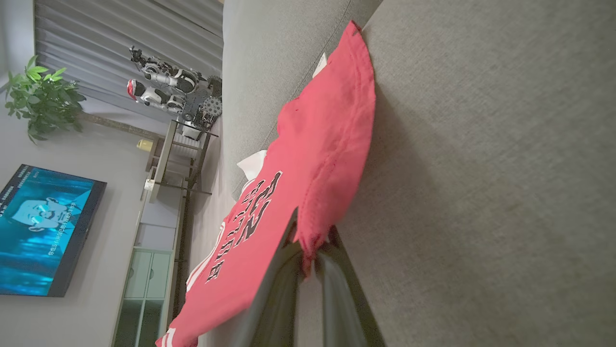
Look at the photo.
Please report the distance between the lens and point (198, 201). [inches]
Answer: 99
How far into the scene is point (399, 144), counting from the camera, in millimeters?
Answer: 164
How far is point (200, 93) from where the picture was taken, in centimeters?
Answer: 266
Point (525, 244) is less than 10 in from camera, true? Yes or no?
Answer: Yes.
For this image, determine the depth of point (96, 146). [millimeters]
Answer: 2731
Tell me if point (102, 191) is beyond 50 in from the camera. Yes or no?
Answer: Yes.
